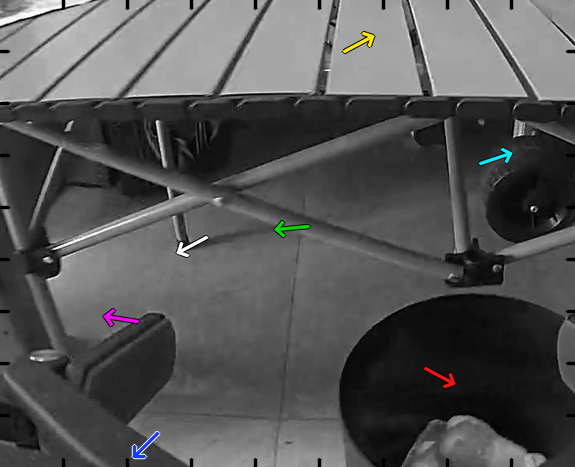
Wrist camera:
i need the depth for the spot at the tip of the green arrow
1.097 m
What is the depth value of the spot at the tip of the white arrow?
1.062 m
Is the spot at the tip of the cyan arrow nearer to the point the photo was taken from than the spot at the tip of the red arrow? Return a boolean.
False
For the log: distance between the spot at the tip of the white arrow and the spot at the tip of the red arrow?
0.611 m
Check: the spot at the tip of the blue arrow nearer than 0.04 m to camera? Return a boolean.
False
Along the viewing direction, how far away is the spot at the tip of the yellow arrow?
0.417 m
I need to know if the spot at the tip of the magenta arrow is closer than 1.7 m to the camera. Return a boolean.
True
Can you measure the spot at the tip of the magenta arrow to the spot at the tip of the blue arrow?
0.914 m
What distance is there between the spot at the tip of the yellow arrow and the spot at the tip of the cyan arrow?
0.622 m
